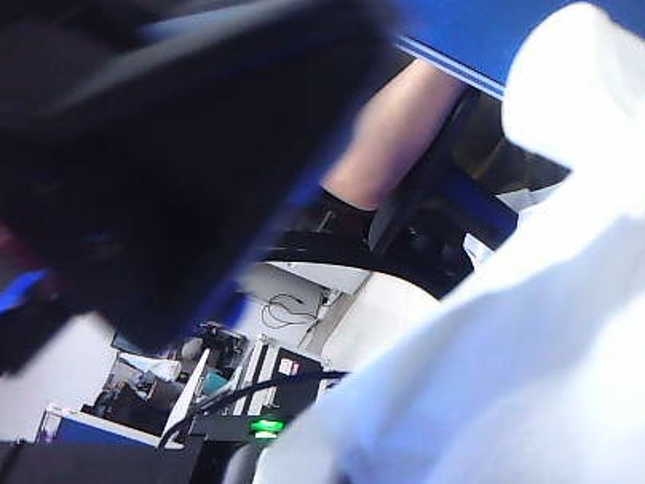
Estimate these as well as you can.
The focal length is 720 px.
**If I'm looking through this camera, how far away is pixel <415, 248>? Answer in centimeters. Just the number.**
105.0

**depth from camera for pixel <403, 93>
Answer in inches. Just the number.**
28.8

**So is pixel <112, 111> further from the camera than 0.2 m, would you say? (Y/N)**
N

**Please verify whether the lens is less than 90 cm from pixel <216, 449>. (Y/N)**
Y

